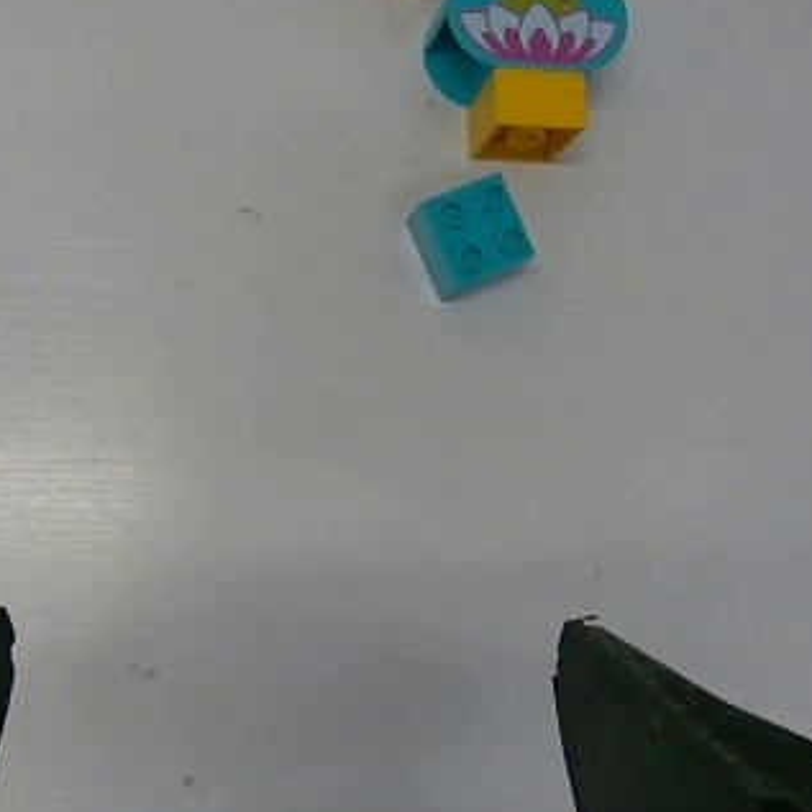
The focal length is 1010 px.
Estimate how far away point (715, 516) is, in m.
0.373
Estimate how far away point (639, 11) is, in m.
0.374
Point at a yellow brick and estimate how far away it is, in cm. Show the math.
Position in the image: (526, 116)
Edge pixels: (470, 115), (590, 115)
Size in pixels = 590 - 470 = 120 px
Physical size ≈ 4.1 cm
Distance = focal length · physical size / size in pixels = 1010 · 4.1 / 120 = 34.5 cm
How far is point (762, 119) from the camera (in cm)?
38.1
